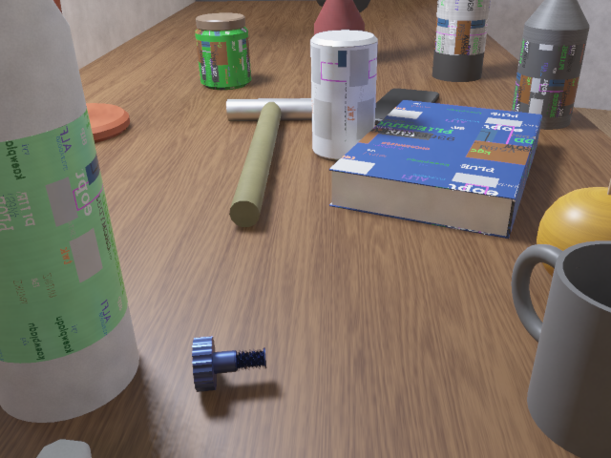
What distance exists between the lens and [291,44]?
45.28 inches

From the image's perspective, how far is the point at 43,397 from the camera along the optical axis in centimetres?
29.1

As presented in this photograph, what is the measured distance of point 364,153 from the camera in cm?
52.5

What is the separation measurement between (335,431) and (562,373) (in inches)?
4.40

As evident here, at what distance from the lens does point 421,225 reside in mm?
475

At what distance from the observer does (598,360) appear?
0.802 ft

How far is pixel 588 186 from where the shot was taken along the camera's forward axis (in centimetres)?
53.4

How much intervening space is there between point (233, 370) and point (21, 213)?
133 mm

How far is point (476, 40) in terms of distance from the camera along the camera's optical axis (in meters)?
0.844

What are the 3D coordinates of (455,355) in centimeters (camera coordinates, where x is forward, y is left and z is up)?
(33.5, -8.8, -7.4)

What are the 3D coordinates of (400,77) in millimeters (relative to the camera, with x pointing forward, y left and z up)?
(901, -149, 237)

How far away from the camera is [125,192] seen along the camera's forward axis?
1.793ft

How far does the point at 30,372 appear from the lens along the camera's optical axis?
28.3 centimetres

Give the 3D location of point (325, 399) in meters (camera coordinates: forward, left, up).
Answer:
(0.308, -0.011, -0.091)

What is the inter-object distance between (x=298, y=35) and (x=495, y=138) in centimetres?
77.9

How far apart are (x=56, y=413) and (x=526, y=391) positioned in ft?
0.808
